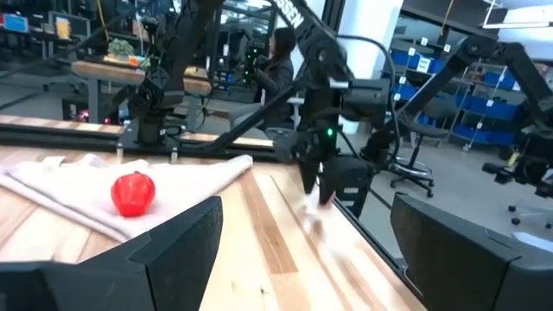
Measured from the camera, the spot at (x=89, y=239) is 34.1 centimetres away.
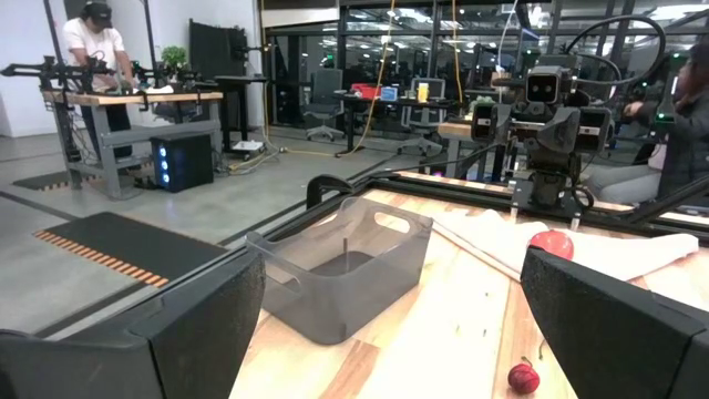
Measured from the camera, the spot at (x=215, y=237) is 238.8 centimetres away.
